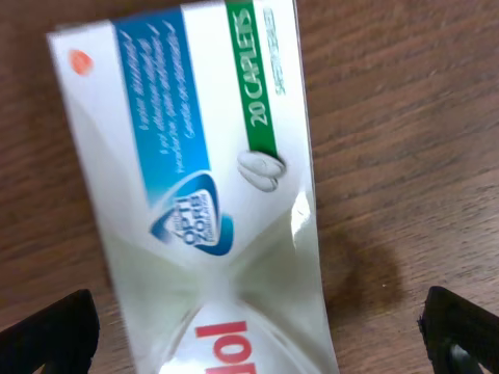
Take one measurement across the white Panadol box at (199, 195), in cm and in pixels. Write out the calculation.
Physical size ≈ 4.8 cm
Endpoints: (95, 208), (311, 182)
Apparent size = √((311 − 95)² + (208 − 182)²) = 218 px
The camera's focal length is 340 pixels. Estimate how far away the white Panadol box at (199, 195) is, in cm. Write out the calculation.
Distance from the camera = focal length × physical size ÷ apparent size = 340 × 4.8 ÷ 218 = 7.5 cm
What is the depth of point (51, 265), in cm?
10.8
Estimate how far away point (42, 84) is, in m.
0.099
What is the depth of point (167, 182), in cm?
7.3
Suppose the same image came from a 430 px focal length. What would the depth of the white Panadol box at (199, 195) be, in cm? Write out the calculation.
Distance from the camera = focal length × physical size ÷ apparent size = 430 × 4.8 ÷ 218 = 9.5 cm
